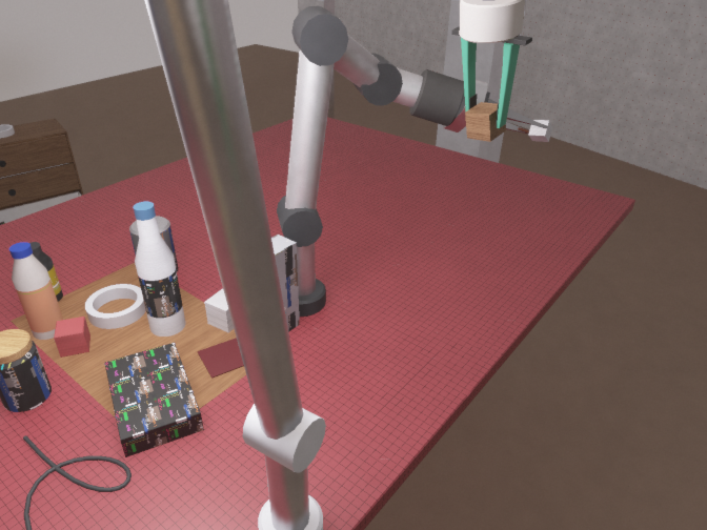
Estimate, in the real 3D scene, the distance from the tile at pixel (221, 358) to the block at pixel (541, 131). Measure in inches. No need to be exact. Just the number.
25
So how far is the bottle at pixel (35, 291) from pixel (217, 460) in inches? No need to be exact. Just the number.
16
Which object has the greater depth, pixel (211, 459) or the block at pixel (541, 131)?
block at pixel (541, 131)
